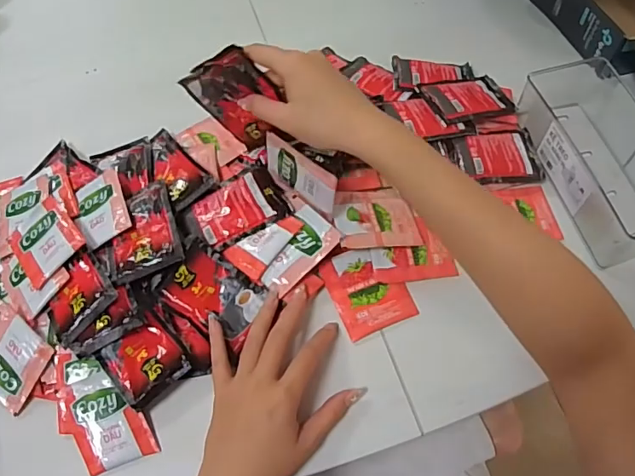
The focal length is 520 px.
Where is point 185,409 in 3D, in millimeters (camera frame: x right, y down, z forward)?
(-103, 134, 384)

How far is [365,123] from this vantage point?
0.34 metres

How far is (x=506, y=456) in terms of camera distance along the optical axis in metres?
0.57

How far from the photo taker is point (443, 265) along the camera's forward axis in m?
0.45

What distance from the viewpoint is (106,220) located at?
436 mm

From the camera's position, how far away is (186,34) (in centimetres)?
60.2

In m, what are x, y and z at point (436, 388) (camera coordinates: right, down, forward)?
(0.096, 0.124, 0.406)

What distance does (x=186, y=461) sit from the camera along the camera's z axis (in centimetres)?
36.5

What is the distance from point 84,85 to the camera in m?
0.56

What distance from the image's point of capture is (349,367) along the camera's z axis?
16.23 inches

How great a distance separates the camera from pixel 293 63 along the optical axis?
37.4 centimetres
